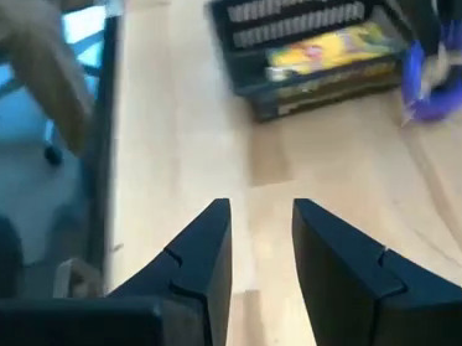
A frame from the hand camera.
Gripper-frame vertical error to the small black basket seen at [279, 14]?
38 millimetres up
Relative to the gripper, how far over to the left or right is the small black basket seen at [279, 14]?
29 millimetres right
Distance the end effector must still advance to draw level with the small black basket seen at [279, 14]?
265 millimetres
